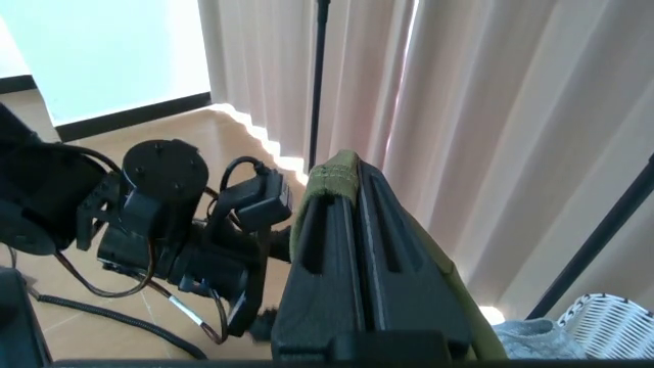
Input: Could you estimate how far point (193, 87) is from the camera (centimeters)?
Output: 187.9 cm.
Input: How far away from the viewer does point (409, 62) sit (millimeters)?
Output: 767 mm.
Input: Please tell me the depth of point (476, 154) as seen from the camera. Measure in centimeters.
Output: 76.3 cm.
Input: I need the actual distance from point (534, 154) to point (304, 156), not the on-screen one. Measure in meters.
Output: 0.806 m.
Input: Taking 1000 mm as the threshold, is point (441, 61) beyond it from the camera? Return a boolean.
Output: False
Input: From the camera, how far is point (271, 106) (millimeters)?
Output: 1282 mm.
